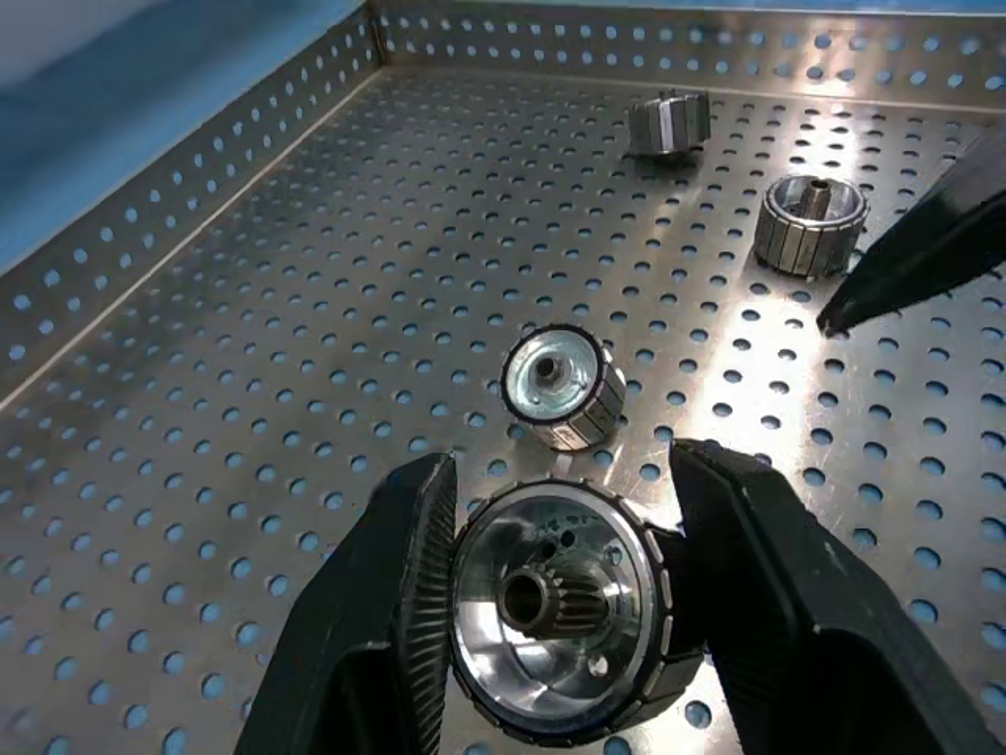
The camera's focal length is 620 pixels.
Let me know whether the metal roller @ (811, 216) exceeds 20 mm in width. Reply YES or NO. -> YES
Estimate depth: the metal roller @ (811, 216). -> 246 mm
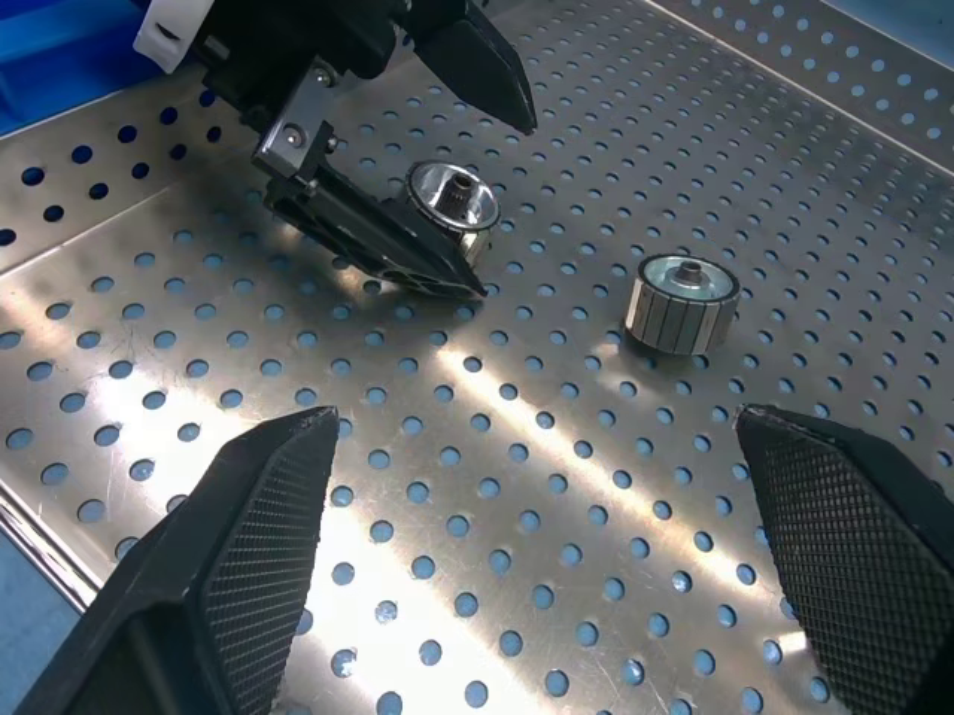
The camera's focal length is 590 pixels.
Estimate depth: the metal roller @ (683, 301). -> 205 mm
